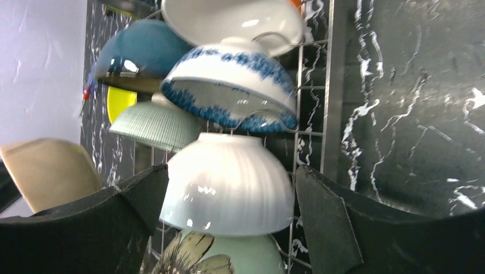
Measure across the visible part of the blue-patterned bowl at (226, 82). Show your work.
Physical span: about 9.3 cm
Edge pixels: (171, 71), (295, 94)
Span in the image = sqrt((295 - 171)^2 + (94 - 71)^2) = 126 px
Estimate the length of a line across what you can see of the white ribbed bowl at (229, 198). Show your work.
Physical span: about 7.2 cm
Edge pixels: (225, 234), (233, 135)
Span in the image = sqrt((233 - 225)^2 + (234 - 135)^2) = 99 px
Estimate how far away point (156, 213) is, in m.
0.127
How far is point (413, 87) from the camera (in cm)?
20.4
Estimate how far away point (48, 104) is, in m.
0.666
